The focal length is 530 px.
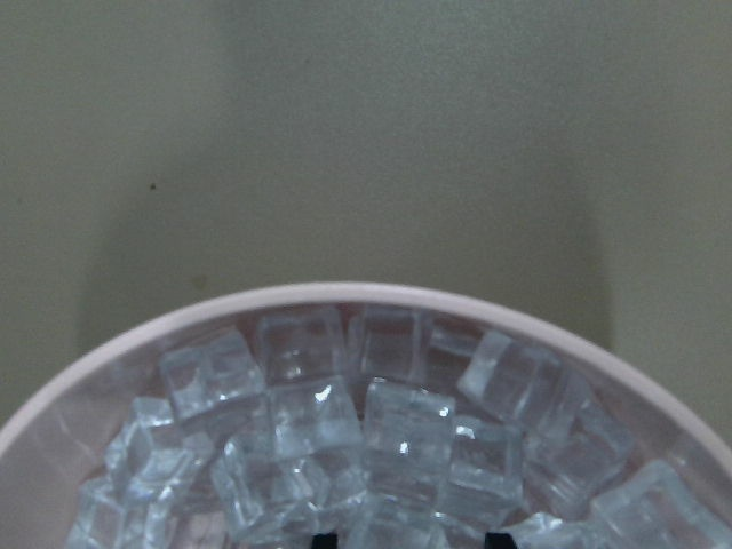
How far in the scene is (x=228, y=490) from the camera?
156 millimetres

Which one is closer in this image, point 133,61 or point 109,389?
point 109,389

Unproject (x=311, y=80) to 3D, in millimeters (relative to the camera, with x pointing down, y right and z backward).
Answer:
(-70, -20, -192)

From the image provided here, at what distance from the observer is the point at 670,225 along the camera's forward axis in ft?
0.63

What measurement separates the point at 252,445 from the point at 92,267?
106 millimetres

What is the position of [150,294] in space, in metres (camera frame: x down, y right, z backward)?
(0.008, -0.085, -0.207)

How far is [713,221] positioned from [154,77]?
0.21 metres

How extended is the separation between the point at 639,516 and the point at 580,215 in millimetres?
101

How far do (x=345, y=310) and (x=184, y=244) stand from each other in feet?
0.28

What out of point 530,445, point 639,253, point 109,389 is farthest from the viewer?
point 639,253

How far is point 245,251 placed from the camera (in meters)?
0.20

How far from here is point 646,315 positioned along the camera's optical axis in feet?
0.64

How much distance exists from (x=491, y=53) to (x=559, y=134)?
0.04 meters

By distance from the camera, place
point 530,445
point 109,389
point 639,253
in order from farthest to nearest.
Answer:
1. point 639,253
2. point 530,445
3. point 109,389

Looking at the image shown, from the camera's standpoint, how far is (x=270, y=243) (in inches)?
7.91

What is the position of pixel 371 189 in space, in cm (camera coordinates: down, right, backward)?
(-3.1, 0.1, -19.6)

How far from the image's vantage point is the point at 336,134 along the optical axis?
19.4 centimetres

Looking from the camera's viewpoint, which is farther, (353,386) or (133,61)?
(133,61)

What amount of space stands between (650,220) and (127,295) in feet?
0.65

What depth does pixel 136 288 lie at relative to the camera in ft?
0.68

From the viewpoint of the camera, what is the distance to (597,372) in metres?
0.15

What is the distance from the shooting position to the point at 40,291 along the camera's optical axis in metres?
0.21
